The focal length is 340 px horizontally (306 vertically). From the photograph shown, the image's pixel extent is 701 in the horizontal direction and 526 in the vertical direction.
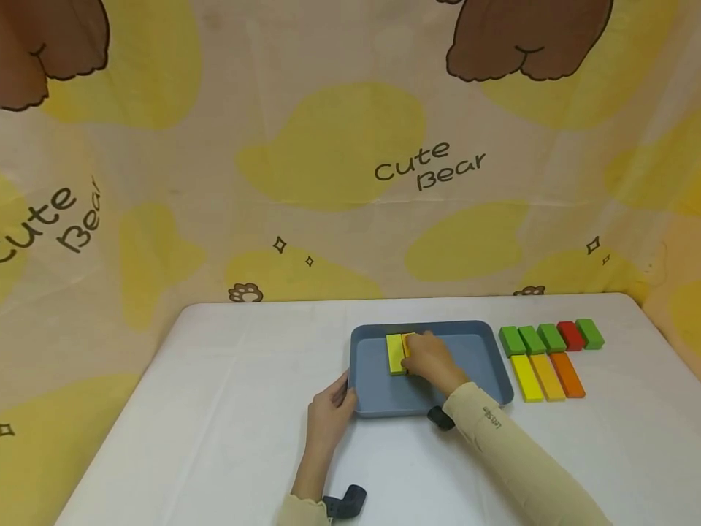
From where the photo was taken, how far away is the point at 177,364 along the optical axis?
69.6 cm

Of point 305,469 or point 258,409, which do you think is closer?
point 305,469

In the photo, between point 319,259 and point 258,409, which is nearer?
point 258,409

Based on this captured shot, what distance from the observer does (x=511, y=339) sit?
633 mm

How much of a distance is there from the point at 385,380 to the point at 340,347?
11.6 centimetres

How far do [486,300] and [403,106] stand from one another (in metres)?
0.486

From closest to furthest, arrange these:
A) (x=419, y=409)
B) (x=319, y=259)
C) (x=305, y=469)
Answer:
1. (x=305, y=469)
2. (x=419, y=409)
3. (x=319, y=259)

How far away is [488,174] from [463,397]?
39.5cm

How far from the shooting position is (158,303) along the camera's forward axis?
2.413ft

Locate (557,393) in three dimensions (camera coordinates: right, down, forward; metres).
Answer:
(0.356, 0.250, 0.559)

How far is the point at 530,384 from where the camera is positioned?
572 millimetres

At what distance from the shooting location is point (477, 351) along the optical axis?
64.6 cm

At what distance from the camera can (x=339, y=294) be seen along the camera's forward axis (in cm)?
78.4

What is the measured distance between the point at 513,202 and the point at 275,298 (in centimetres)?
54.7

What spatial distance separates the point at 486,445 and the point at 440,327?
0.299 m

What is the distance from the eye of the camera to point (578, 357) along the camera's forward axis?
59.6cm

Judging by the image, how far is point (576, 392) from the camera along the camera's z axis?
1.810ft

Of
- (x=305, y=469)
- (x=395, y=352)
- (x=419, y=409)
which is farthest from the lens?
(x=395, y=352)

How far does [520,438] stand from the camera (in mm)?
407

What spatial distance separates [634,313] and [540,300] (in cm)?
18.8

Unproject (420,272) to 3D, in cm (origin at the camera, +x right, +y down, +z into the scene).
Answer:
(14.8, 2.1, 71.7)

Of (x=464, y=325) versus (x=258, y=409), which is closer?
(x=258, y=409)

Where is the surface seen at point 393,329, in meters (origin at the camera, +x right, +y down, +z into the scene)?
(0.086, 0.149, 0.685)
